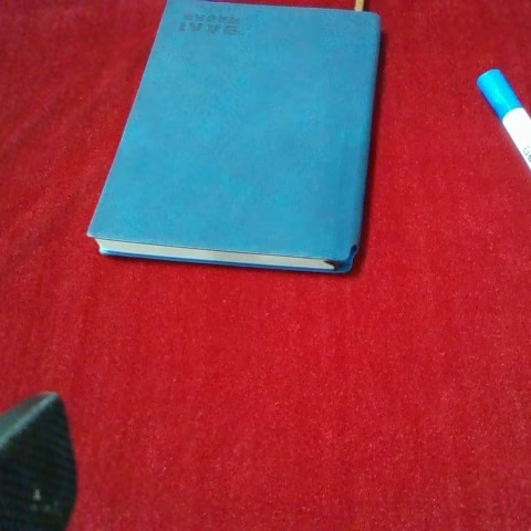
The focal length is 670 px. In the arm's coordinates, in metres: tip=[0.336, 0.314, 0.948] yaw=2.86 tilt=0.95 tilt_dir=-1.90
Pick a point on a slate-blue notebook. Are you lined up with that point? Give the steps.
Slate-blue notebook: at (238, 168)
Spot straight below the gripper: below the picture
Gap right in the picture ≈ -0.041 m
Gap up in the picture ≈ 0.222 m
Picture right, in the arm's axes = (cos(yaw), sin(yaw)) = (cos(2.86), sin(2.86)) = (-0.961, 0.278)
Picture up, in the arm's axes = (-sin(yaw), cos(yaw)) = (-0.278, -0.961)
Move = gap right × picture right + gap up × picture up = -0.041 × (-0.961, 0.278) + 0.222 × (-0.278, -0.961) = (-0.022, -0.225) m
Target = tip + move = (0.336, 0.314) + (-0.022, -0.225) = (0.314, 0.089) m
Distance to move = √((-0.022)² + (-0.225)²) = 0.226 m
Lined up (within 0.02 m)? 0.226 ≥ 0.02, so no
